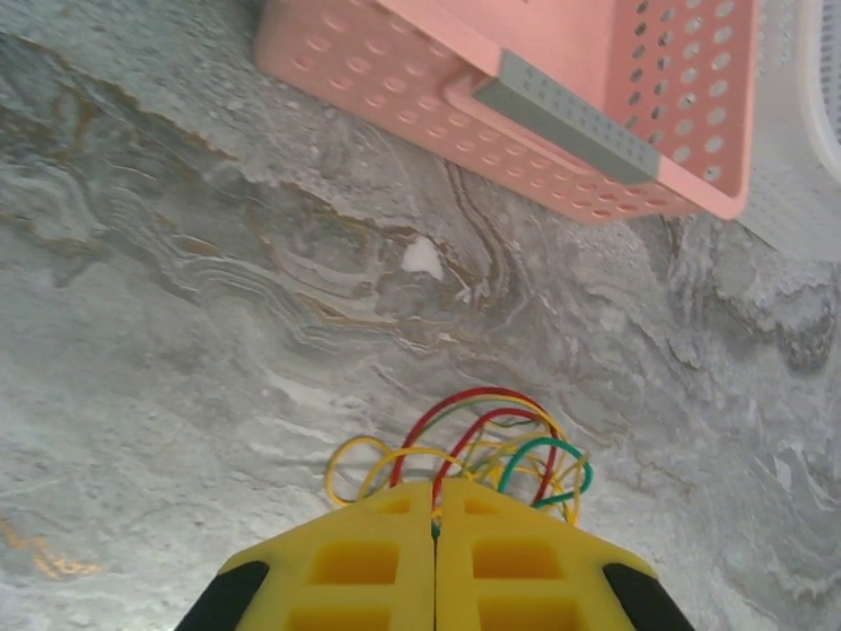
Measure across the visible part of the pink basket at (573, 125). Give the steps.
Real span ≈ 18.1 cm
Edge pixels: (348, 111), (752, 111)
Span in the image = 752 − 348 = 404 px
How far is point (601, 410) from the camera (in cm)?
29.0
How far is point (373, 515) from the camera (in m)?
0.076
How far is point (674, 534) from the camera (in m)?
0.321
